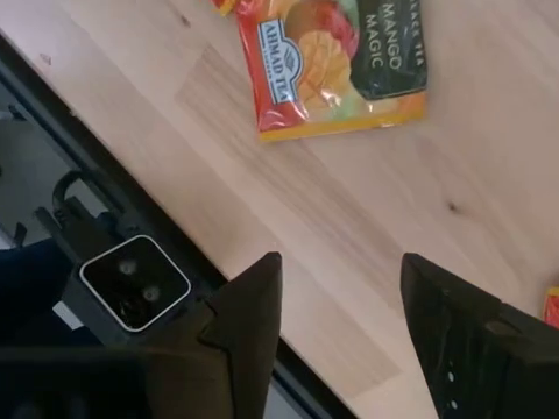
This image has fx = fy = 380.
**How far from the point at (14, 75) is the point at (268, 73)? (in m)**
0.172

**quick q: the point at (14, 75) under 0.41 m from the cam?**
yes

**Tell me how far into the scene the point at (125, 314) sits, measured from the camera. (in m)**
0.184

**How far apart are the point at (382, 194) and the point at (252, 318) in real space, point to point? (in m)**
0.107

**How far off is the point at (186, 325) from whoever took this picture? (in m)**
0.066

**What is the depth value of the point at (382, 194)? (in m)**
0.161

